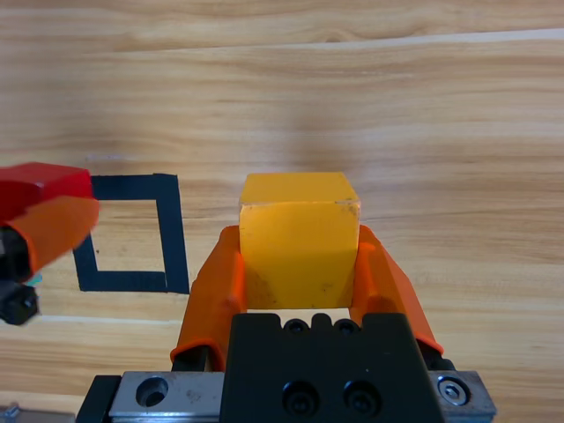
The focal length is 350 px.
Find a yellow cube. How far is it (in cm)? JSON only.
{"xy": [298, 218], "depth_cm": 11.8}
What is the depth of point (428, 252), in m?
0.260
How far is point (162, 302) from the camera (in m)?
0.299
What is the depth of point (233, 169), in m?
0.258
